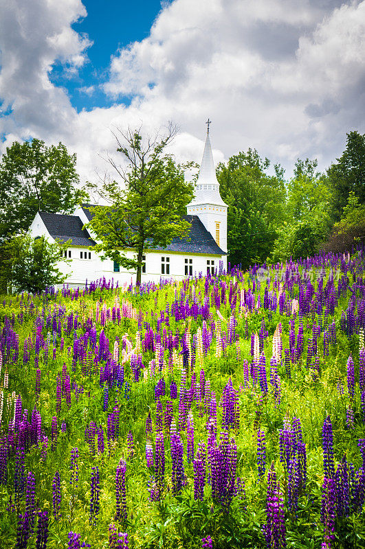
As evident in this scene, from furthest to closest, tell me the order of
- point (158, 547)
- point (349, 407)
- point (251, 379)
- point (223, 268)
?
point (223, 268), point (251, 379), point (349, 407), point (158, 547)

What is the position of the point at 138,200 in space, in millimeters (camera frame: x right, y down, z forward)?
(-2697, -4530, 28625)

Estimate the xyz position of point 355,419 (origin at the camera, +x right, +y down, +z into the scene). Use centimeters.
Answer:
(182, 153, 493)

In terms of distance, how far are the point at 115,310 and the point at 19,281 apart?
19.5 meters

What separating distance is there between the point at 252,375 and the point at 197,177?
53658 millimetres

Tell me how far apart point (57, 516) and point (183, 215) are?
53.9 meters

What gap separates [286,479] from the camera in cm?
366

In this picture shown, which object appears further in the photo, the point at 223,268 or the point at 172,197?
the point at 172,197

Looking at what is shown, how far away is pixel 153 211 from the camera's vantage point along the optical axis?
28.8 metres

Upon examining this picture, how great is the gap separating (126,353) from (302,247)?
2790 centimetres

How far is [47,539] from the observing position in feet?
12.1

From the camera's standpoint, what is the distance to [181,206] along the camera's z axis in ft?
101

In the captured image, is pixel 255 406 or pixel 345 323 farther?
pixel 345 323

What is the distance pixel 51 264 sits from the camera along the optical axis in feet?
112

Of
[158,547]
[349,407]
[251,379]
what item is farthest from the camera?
[251,379]

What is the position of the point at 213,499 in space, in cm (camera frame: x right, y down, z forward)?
(24, 171, 355)

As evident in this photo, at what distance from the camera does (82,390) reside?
6.64 m

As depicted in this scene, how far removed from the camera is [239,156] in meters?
76.2

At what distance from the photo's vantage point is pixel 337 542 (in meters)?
3.35

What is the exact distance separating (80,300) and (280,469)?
11835 millimetres

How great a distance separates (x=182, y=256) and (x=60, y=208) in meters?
17.1

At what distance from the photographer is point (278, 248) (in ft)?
143

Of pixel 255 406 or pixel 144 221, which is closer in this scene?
pixel 255 406
